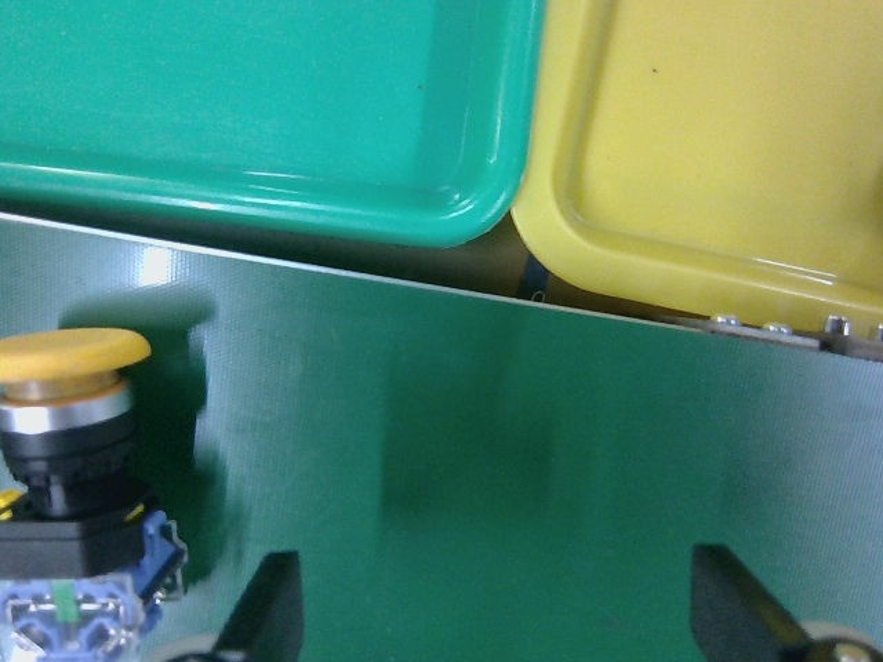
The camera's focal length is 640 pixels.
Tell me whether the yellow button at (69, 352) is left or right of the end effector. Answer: left
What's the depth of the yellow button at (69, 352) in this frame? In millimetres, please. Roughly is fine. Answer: 144 millimeters
